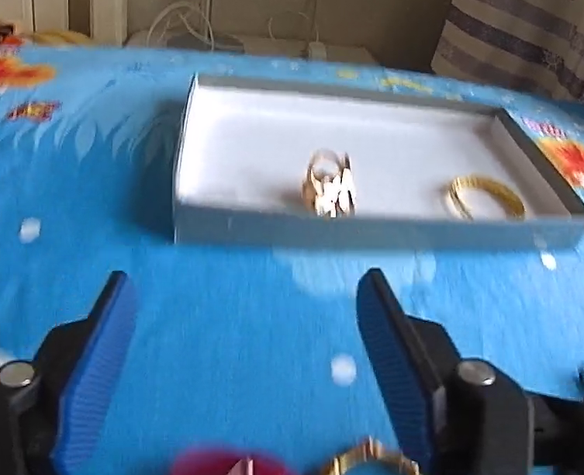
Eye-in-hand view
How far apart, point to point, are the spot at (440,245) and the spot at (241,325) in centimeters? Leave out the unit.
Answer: 13.7
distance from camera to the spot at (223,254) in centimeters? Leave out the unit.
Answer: 27.4
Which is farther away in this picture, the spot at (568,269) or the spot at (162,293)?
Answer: spot at (568,269)
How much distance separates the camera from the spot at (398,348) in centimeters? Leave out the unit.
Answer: 9.2
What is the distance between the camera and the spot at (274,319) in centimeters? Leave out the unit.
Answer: 24.6
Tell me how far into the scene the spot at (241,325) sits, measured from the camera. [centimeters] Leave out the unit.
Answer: 24.0
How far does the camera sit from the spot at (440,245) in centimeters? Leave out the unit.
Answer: 29.6
